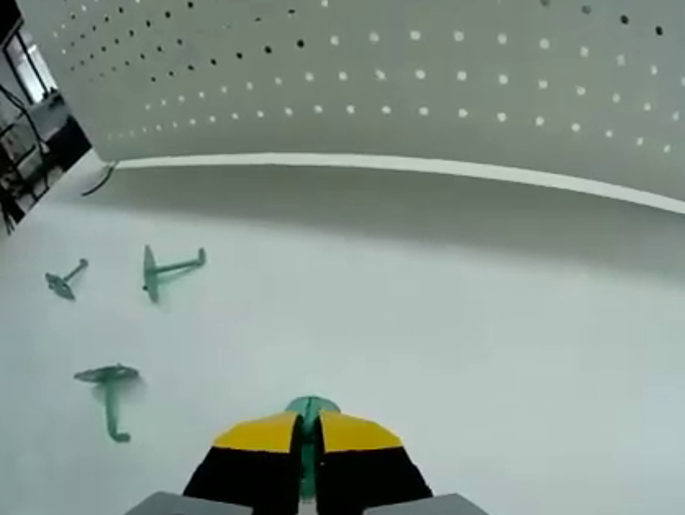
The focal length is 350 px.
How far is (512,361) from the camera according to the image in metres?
0.144

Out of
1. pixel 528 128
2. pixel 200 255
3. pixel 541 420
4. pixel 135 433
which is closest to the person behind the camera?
pixel 541 420

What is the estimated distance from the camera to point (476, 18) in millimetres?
149

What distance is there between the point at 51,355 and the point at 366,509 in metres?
0.265

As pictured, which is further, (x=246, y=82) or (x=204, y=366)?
(x=246, y=82)

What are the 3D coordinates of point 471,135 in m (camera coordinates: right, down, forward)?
(0.087, -0.080, 0.211)

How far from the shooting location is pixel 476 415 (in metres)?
0.132

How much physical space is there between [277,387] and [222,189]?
0.615 feet

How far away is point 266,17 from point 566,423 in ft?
0.928

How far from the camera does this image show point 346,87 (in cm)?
21.4

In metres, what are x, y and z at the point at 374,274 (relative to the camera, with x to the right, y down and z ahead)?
(0.018, 0.010, 0.193)

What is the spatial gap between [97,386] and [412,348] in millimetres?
192

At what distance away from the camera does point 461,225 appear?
205mm

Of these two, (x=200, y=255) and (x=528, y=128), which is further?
(x=200, y=255)

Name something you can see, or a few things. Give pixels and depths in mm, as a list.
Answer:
- greyish hook (64,279): 237 mm
- tall white pegboard (435,10): 154 mm

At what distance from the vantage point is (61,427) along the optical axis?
0.489 feet

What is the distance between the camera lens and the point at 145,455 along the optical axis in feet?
0.452

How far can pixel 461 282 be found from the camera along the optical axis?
17.9 centimetres
